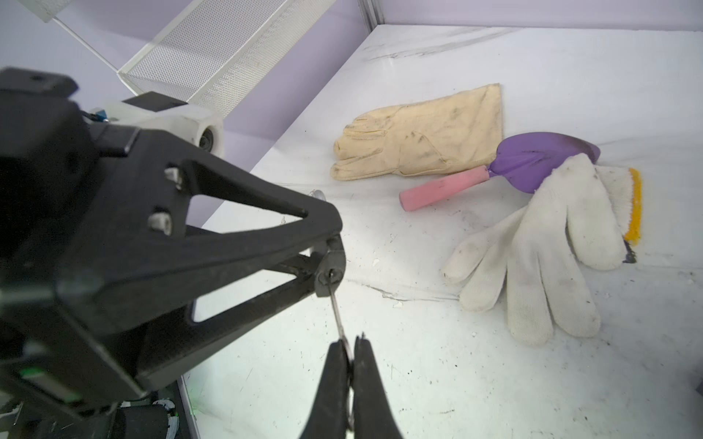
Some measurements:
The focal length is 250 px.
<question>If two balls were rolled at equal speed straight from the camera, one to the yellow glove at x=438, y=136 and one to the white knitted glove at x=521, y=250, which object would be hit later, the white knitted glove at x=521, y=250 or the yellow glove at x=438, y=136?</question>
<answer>the yellow glove</answer>
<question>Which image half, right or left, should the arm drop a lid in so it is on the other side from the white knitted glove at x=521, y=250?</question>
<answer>left</answer>
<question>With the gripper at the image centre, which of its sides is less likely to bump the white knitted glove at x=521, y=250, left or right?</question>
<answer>left</answer>
